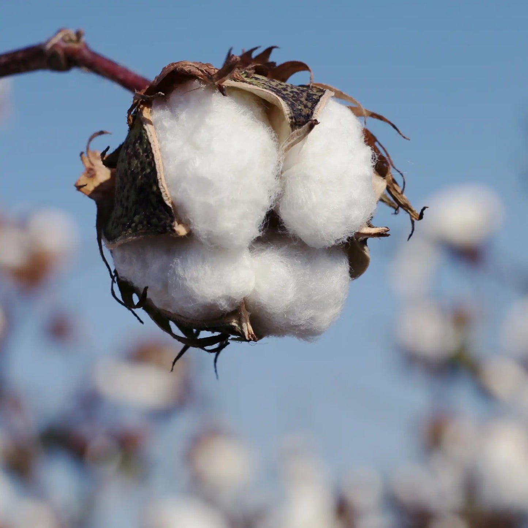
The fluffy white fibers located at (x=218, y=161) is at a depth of 250 millimetres.
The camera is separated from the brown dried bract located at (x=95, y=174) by 275 millimetres.
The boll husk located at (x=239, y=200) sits 250 millimetres from the camera.
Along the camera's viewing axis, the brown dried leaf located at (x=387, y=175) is 278 millimetres out.
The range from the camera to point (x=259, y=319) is 265 millimetres.
